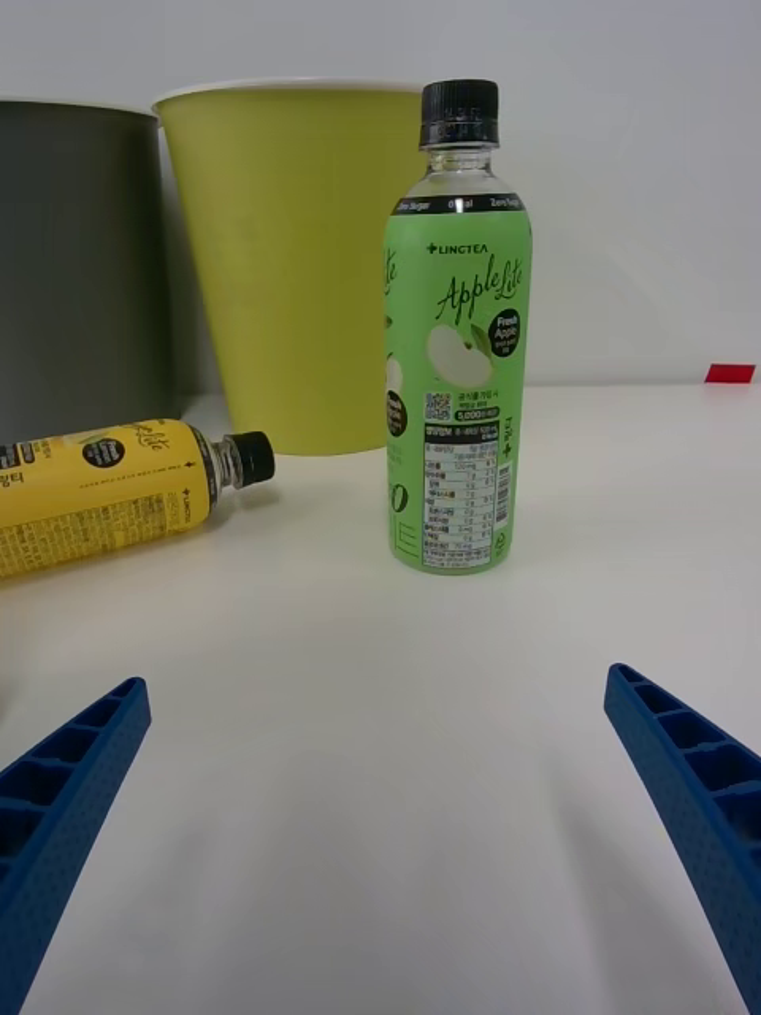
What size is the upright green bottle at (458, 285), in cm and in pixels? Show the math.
Actual span ≈ 20.3 cm
Endpoints: (458, 81), (458, 571)
Apparent span = 571 - 81 = 490 px
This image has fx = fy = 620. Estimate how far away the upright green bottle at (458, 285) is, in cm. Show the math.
Distance = focal length · actual span / apparent span = 620 · 20.3 / 490 = 25.7 cm
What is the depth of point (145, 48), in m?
0.482
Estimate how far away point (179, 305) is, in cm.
56.4
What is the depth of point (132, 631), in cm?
27.2
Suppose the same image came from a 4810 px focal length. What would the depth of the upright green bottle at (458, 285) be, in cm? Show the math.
Distance = focal length · actual span / apparent span = 4810 · 20.3 / 490 = 199.3 cm
